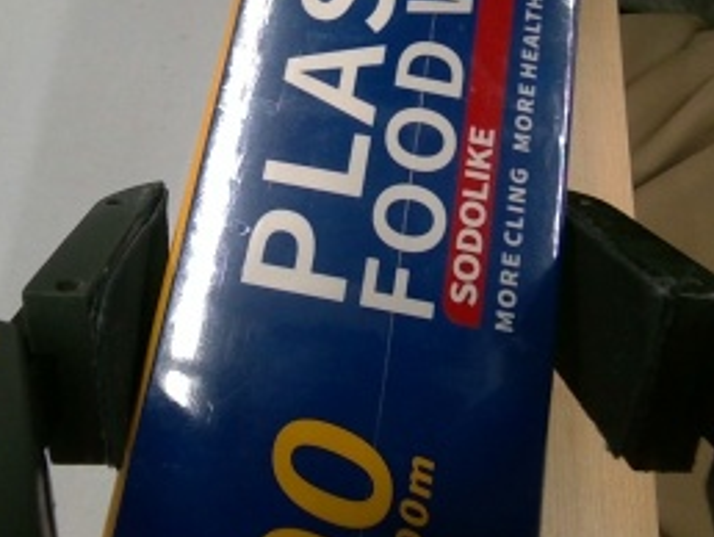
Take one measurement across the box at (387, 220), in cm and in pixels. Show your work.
Actual size ≈ 5.0 cm
Endpoints: (186, 206), (556, 233)
Size in the image = sqrt((556 - 186)^2 + (233 - 206)^2) = 371 px
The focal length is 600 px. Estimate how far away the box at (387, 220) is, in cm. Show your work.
Distance from the camera = focal length * actual size / size in the image = 600 * 5.0 / 371 = 8.1 cm
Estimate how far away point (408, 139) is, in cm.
8.3
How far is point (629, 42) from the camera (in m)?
0.282
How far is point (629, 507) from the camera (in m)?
0.191
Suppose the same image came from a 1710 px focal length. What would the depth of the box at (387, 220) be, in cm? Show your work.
Distance from the camera = focal length * actual size / size in the image = 1710 * 5.0 / 371 = 23.0 cm
